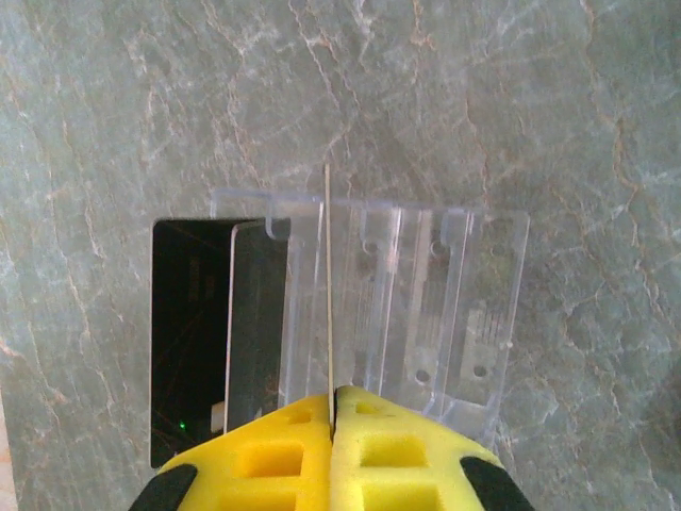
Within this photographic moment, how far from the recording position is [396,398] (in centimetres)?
22.6

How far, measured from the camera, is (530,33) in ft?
0.603

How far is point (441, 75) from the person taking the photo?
0.657 ft

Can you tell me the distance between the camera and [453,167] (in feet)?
0.667

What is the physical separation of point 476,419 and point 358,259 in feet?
0.335

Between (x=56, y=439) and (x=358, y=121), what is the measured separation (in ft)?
1.201

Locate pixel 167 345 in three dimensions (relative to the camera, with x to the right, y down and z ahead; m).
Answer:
(-0.056, 0.030, 0.140)

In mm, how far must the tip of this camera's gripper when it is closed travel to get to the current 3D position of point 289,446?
24

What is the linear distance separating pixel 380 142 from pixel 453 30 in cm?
6.1

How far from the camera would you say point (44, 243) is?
333 mm

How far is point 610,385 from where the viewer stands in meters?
0.188

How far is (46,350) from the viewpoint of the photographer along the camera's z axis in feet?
1.142

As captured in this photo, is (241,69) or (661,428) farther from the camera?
(241,69)

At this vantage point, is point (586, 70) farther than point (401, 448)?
Yes

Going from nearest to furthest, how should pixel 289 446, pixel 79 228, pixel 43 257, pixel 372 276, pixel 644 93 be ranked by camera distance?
pixel 289 446, pixel 644 93, pixel 372 276, pixel 79 228, pixel 43 257

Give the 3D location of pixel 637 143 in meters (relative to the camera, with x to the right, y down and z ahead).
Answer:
(0.127, -0.047, 0.173)

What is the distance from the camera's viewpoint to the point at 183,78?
259 millimetres

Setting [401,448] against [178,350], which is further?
[178,350]

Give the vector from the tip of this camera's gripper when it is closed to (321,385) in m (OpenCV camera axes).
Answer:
(-0.009, 0.040, 0.149)

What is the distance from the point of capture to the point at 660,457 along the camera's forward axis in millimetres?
184

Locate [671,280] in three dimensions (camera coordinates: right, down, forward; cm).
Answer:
(14.2, 1.0, 17.4)

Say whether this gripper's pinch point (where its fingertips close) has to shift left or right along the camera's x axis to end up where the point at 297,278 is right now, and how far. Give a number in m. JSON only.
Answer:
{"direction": "left", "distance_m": 0.023}

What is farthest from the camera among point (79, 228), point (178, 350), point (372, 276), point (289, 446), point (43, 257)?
point (43, 257)

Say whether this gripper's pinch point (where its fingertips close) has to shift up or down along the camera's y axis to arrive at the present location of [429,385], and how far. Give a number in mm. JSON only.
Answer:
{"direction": "down", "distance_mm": 33}

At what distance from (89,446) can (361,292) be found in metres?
0.279
